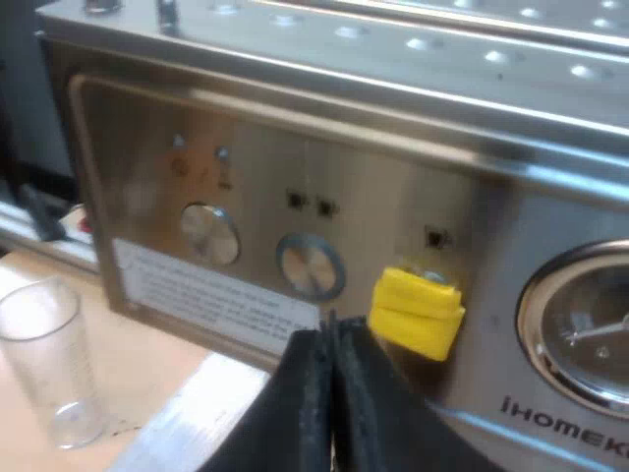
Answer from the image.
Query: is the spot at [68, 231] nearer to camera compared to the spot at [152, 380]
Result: no
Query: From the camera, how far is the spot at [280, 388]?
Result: 9.5 cm
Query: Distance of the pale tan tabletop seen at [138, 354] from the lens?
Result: 49.5 cm
